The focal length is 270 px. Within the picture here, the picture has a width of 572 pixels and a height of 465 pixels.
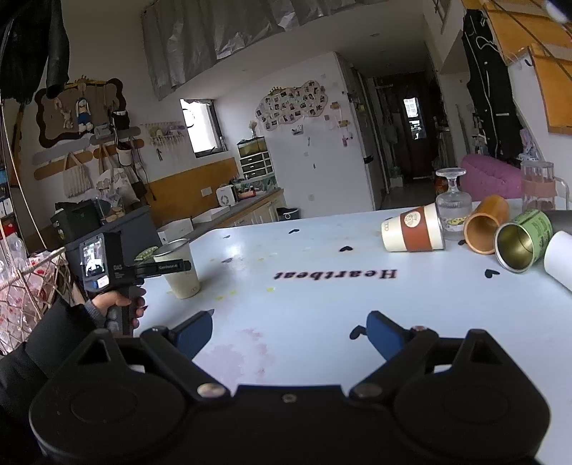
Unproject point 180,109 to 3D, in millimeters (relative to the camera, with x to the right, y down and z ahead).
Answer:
(-1304, -1594, 2580)

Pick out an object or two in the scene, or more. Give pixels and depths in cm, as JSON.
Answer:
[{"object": "cup", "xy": [186, 285], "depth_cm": 48.5}]

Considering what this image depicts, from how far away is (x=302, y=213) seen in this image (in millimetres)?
3328

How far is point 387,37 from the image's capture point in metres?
1.970

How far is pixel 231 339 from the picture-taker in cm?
34.1

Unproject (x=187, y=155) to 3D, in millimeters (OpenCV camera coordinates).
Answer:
(-1182, -1040, 2686)

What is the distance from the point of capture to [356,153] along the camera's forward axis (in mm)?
2742

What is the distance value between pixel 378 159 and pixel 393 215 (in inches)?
127.38

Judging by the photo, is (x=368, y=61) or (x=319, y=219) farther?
(x=368, y=61)

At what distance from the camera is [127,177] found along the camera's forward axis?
1.925m

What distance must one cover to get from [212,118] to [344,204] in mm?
2074

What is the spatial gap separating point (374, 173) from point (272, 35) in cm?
207.4

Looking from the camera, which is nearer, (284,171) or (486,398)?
(486,398)

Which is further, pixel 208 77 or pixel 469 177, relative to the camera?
pixel 208 77

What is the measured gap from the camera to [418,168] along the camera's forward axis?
408.7 centimetres

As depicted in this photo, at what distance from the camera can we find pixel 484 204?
14.70 inches

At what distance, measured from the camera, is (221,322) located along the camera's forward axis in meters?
0.389

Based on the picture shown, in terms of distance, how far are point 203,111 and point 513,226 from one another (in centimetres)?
358.9
